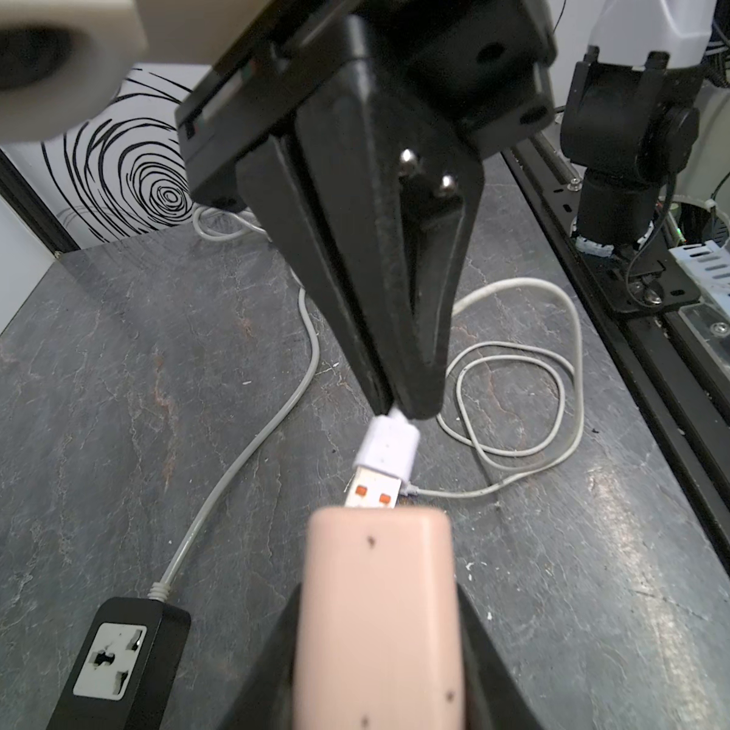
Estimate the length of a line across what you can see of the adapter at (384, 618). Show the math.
Real size: about 2.6 cm
Edges: (298, 618), (460, 618)
Apparent size = 460 - 298 = 162 px
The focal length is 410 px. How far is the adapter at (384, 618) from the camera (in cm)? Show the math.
Depth = focal length * real size / apparent size = 410 * 2.6 / 162 = 6.6 cm
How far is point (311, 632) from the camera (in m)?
0.065
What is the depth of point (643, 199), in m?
0.338
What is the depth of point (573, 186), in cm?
46.1
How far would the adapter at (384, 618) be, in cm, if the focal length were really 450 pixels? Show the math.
Depth = focal length * real size / apparent size = 450 * 2.6 / 162 = 7.2 cm
